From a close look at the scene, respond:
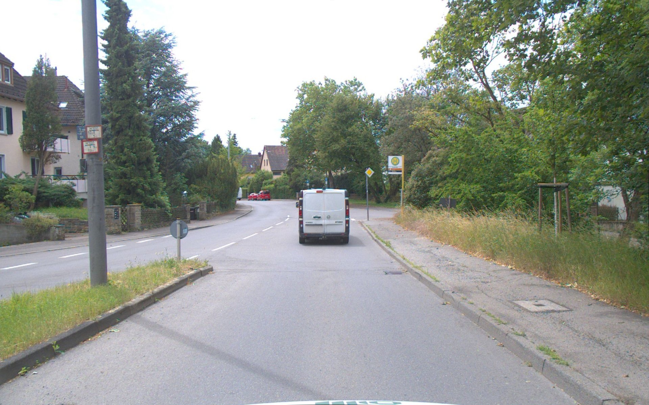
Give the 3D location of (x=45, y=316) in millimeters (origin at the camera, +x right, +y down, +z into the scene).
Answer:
(-3213, 1260, 6160)

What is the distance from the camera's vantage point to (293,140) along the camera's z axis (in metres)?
73.0

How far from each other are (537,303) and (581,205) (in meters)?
13.4

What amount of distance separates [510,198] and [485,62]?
25.5 ft

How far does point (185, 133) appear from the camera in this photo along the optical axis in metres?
45.8

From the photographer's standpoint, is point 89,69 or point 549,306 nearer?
point 549,306

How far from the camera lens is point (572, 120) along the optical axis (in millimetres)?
11397

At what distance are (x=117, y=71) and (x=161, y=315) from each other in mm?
27298

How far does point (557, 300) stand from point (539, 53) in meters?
4.43

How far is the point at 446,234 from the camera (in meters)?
17.8

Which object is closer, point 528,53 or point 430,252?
point 528,53

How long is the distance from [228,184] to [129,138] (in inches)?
600

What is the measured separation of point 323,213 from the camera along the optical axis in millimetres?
18919

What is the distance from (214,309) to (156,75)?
130 feet

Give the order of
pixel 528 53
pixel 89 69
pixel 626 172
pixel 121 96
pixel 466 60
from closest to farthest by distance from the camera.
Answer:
1. pixel 626 172
2. pixel 89 69
3. pixel 528 53
4. pixel 466 60
5. pixel 121 96

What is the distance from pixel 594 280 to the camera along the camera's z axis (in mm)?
8070

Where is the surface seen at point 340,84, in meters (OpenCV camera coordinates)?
(1.36, -14.14, 70.64)

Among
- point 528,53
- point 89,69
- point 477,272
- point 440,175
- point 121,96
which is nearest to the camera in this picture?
point 89,69

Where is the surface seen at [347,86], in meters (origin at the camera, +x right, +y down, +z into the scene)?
(2.25, -13.97, 70.77)

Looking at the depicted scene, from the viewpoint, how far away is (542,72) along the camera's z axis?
34.6 ft

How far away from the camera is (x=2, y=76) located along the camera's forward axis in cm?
3408

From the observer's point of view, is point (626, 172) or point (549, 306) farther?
point (626, 172)

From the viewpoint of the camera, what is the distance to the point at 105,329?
6.48 metres
